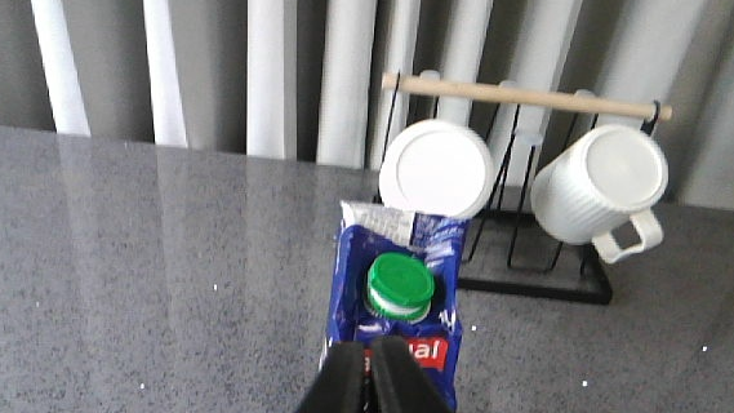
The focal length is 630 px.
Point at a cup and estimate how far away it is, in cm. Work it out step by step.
Position in the image: (604, 183)
Edges: (560, 239), (663, 155)
Size in the image = √((663 − 560)² + (239 − 155)²) = 133 px
Real size ≈ 11.2 cm
Depth = focal length × real size ÷ size in the image = 630 × 11.2 ÷ 133 = 53.1 cm
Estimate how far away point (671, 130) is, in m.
0.758
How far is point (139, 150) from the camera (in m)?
0.718
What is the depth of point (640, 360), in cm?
53.1
